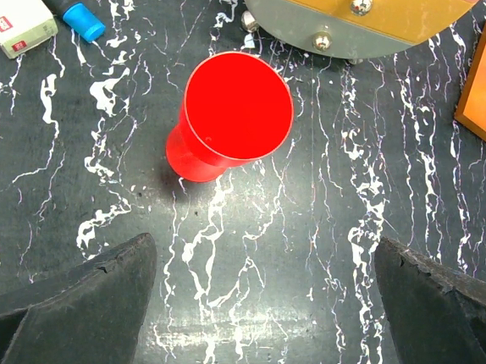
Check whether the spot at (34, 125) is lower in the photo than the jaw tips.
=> No.
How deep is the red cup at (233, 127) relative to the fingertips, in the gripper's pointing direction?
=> About 198 millimeters, forward only.
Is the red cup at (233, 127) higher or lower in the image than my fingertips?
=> The red cup at (233, 127) is higher in the image.
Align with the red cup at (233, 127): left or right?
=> From what I can see, left.
